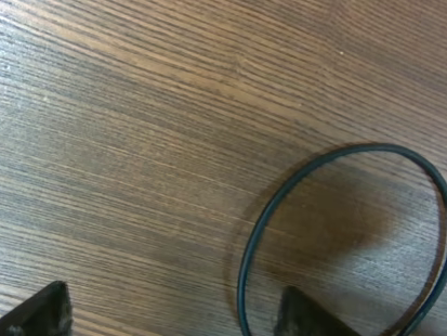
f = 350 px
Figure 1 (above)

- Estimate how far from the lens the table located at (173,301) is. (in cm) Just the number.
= 18.4
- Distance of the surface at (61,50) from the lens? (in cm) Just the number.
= 15.7
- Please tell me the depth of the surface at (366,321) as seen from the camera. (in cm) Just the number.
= 21.2
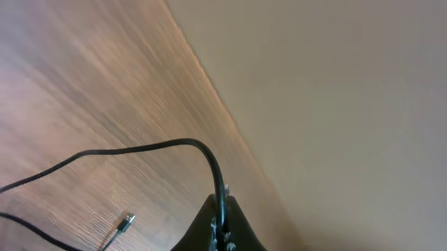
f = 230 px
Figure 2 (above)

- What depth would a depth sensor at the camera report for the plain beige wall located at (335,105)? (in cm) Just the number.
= 44.1
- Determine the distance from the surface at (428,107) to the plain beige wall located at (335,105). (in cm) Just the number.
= 13.8
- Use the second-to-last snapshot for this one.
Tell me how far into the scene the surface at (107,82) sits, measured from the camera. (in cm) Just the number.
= 16.4
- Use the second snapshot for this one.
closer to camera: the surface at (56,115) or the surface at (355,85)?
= surface at (56,115)
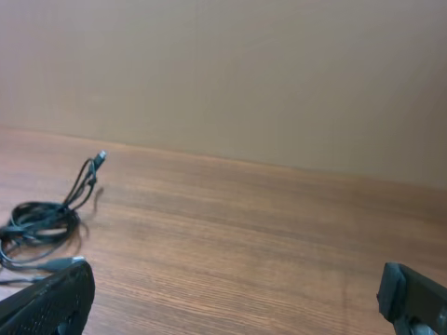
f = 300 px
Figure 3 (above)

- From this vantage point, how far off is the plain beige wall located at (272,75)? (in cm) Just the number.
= 56.1
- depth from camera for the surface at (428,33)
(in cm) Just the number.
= 46.7
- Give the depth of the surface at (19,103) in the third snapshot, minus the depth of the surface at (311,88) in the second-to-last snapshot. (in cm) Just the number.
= 29.8
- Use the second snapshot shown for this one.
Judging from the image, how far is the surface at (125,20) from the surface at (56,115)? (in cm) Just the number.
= 19.3
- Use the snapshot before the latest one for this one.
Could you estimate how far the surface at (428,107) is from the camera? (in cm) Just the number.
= 36.6
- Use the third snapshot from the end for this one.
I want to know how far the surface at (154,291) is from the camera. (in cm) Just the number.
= 18.1
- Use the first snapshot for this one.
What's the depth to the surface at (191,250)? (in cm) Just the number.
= 18.3
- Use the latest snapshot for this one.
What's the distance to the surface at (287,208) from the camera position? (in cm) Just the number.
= 48.1
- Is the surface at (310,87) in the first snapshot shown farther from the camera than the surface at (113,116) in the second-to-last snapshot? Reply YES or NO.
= NO
